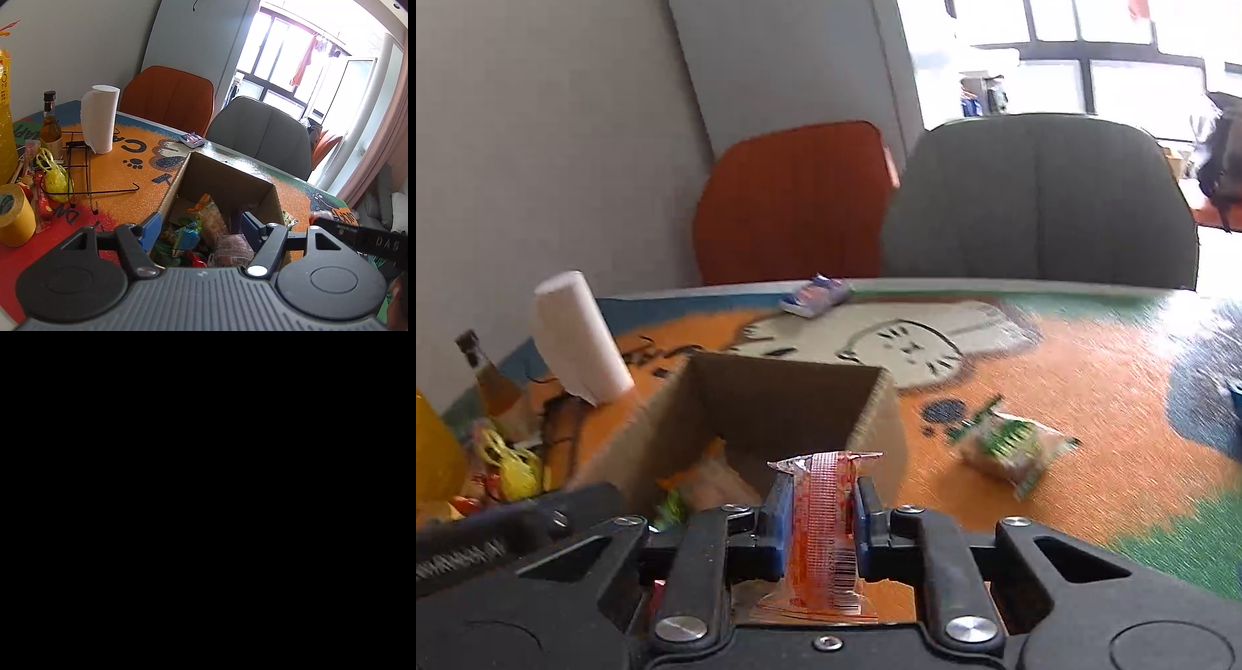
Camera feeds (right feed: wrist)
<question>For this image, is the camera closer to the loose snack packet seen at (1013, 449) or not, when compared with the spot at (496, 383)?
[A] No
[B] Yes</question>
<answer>B</answer>
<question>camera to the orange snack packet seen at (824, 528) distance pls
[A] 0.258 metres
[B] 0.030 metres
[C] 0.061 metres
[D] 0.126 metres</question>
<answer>D</answer>
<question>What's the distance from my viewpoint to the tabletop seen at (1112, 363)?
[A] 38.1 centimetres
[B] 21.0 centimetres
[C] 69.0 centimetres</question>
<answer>A</answer>
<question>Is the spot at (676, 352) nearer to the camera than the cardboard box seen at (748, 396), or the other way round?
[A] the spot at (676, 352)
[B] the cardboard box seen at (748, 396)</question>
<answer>B</answer>
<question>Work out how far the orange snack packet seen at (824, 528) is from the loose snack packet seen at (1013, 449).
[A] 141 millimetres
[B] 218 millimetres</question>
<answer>B</answer>
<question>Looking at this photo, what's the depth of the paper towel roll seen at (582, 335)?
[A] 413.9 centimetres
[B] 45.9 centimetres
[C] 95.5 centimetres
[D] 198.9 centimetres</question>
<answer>B</answer>
